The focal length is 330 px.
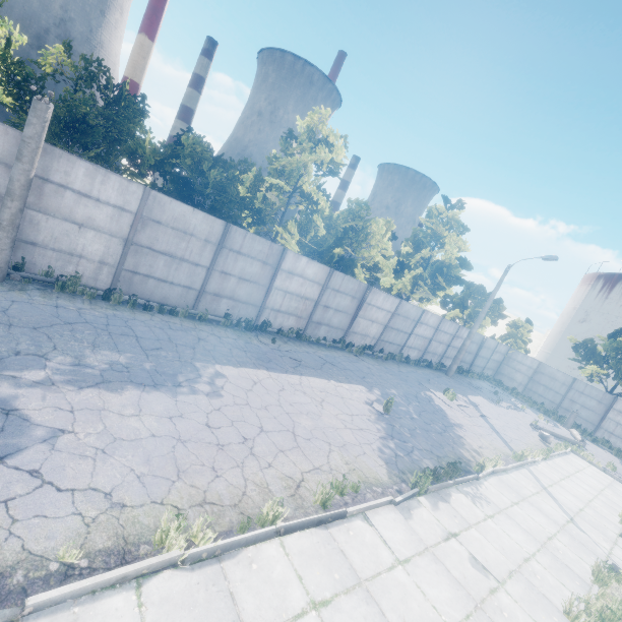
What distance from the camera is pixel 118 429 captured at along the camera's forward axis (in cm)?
556

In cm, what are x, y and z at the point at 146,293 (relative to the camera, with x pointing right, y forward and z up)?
(-587, 1157, 65)

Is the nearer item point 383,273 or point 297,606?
point 297,606

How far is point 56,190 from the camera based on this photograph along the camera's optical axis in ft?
29.8

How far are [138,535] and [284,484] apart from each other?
2615 mm

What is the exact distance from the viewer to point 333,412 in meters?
9.92

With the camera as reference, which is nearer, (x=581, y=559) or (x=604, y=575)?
(x=604, y=575)

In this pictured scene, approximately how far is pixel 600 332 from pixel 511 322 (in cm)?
6588

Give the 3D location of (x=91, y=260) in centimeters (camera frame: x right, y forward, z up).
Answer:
(-696, 1025, 161)

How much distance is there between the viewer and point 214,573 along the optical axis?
161 inches

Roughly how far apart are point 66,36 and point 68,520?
76801 mm

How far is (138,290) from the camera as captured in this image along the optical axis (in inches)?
448

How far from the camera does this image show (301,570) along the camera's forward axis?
4.64 metres

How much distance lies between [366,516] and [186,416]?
13.2ft

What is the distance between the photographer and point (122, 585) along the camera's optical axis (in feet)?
11.7

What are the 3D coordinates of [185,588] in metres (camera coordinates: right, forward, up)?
(-1.45, 3.79, -3.20)

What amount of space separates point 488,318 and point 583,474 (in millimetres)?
19967

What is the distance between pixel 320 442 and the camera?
7990mm

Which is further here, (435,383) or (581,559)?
(435,383)

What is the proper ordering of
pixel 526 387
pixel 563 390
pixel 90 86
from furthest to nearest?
pixel 526 387 > pixel 563 390 > pixel 90 86

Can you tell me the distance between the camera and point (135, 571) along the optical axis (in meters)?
3.64

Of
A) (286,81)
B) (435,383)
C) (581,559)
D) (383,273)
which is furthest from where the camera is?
(286,81)

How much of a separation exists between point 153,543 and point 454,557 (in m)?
5.52
